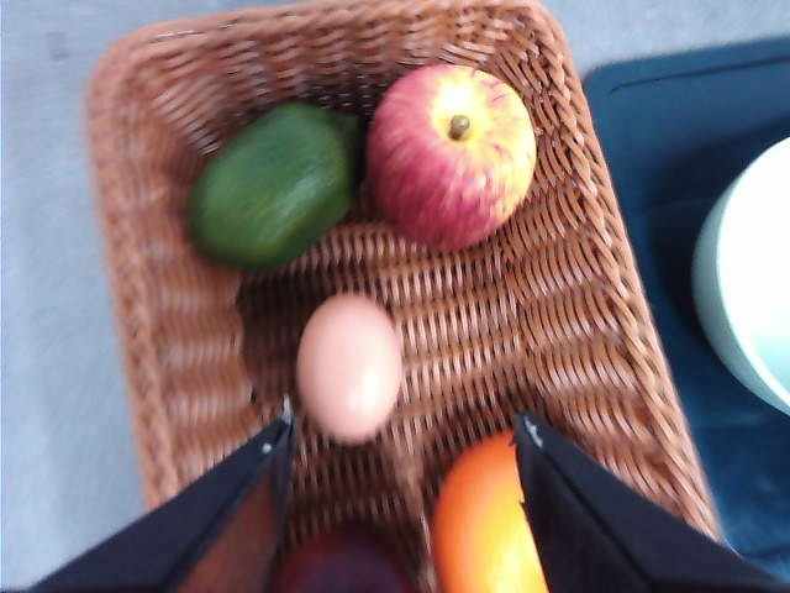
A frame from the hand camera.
(1) Give me the depth of the egg seen at (349, 365).
Solution: ~223 mm
(2) How much jaw opening does the apple seen at (451, 136) require?
Solution: ~66 mm
(3) How wide must the gripper open to fit around the egg seen at (349, 365)?
Solution: ~43 mm
(4) Before I do anything, I need to know how wide the green fruit is.
Solution: ~50 mm
